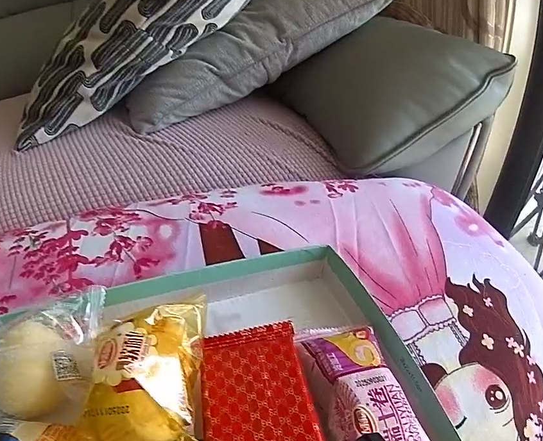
I'd like to know how much farther pixel <42, 158> is than pixel <26, 302> from where the camera is. (in inches) 6.6
By what amount is pixel <370, 136> deeper than pixel <50, 421>? (in inches) 11.9
Estimate depth: pixel <281, 246>. (in inches) 13.0
What is the depth value of pixel <401, 406>? (in inches) 7.1
quick q: pixel <172, 323> under 10 inches from the cam? (yes/no) yes
What's the as-the-crow-flies distance from pixel <370, 136> to pixel <172, 323>? (in inches) 14.2
